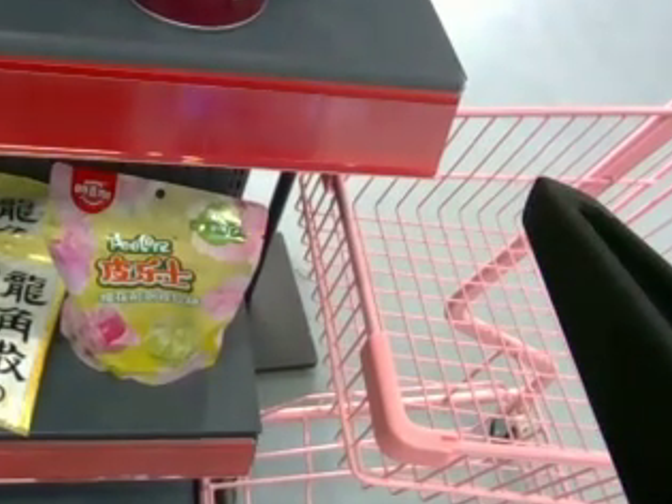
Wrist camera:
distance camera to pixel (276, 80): 0.289 m
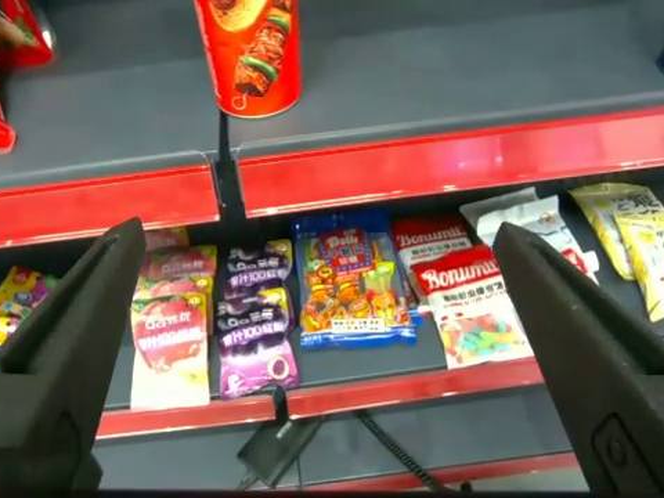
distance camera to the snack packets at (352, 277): 0.694 m
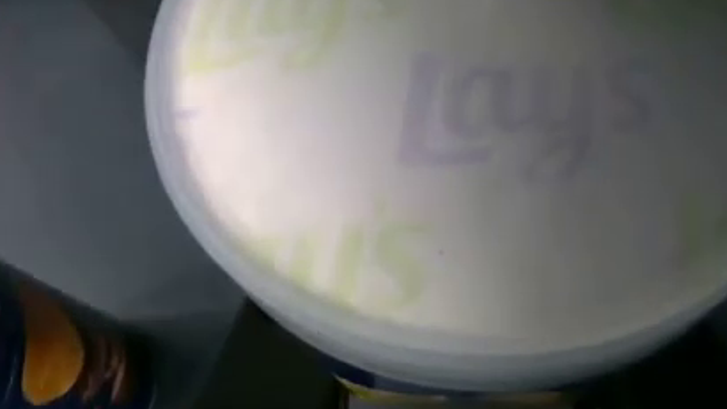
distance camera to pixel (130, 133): 0.331 m
